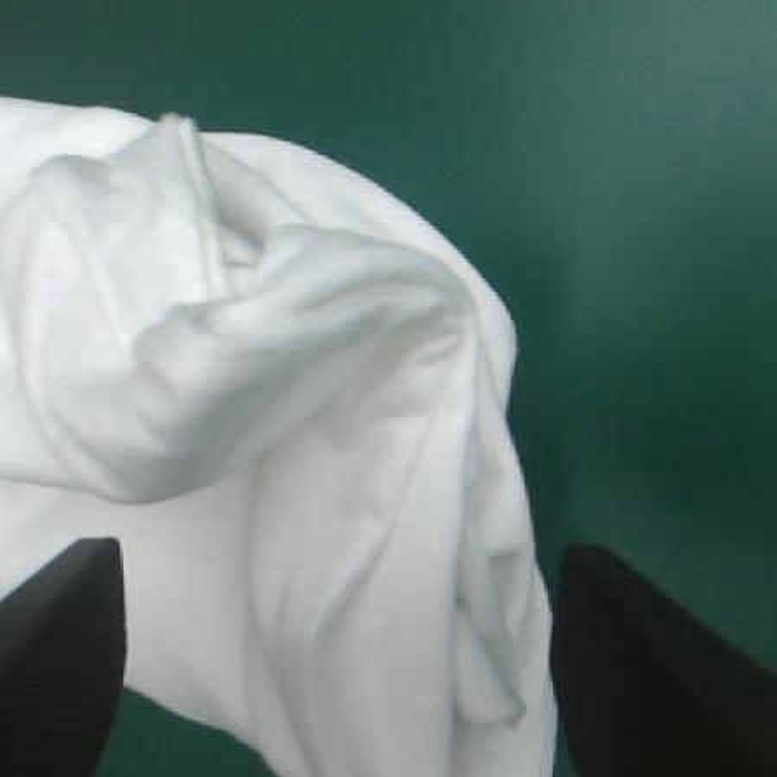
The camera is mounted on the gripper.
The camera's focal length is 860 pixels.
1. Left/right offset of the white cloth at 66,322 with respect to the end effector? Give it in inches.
left by 1.7 in
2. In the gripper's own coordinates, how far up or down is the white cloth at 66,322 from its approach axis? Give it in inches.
up by 1.3 in
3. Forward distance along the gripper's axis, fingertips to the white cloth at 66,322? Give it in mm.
26 mm
